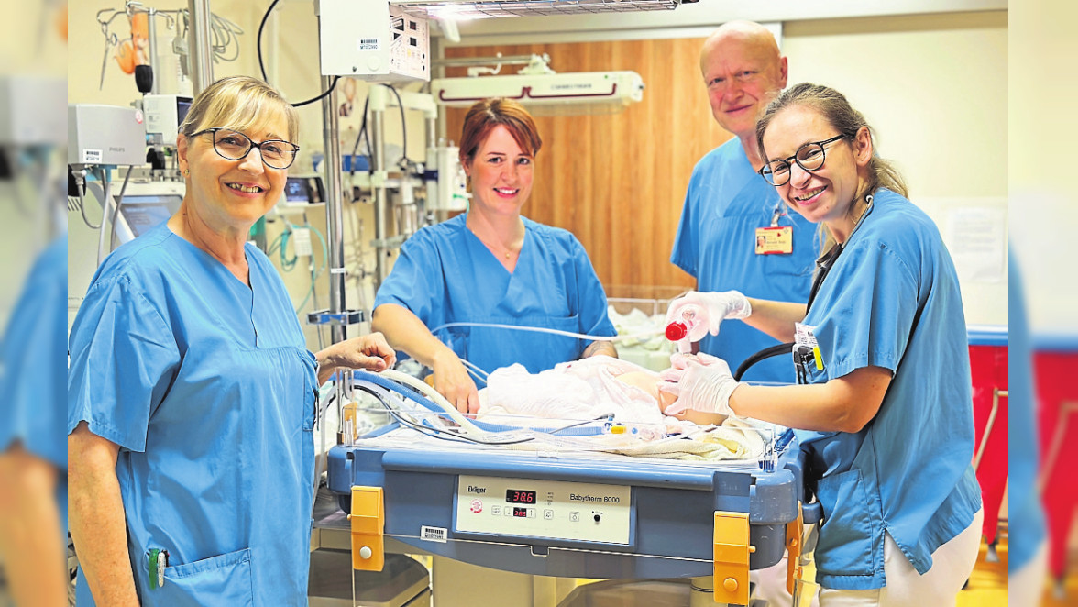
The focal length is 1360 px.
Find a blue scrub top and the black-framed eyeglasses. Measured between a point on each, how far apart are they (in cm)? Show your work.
Blue scrub top: at (914, 410), depth ≈ 198.8 cm
Black-framed eyeglasses: at (245, 145), depth ≈ 193.7 cm
Gap in the image plane ≈ 104.0 cm
Depth gap = 198.8 − 193.7 = 5.1 cm
Total distance = √(gap in the image plane² + depth gap²) = √(104.0² + 5.1²) = 104.1 cm
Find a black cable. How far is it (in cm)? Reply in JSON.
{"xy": [435, 430], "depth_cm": 218.8}
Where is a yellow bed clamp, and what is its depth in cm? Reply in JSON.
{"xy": [794, 549], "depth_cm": 202.4}
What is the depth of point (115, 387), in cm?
179.1
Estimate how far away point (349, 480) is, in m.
2.11
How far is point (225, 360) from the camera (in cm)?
187.5
